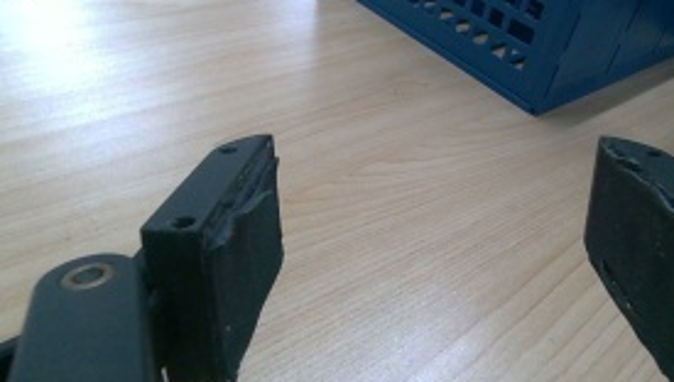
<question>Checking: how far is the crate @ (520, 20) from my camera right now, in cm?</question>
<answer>Approximately 33.6 cm</answer>
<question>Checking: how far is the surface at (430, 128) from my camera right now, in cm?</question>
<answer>Approximately 32.7 cm</answer>
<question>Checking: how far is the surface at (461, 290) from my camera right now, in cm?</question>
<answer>Approximately 23.5 cm</answer>
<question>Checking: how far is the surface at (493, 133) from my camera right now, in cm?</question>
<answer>Approximately 33.1 cm</answer>
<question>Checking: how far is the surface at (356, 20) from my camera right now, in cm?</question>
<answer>Approximately 43.1 cm</answer>
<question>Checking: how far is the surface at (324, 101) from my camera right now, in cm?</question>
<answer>Approximately 33.5 cm</answer>
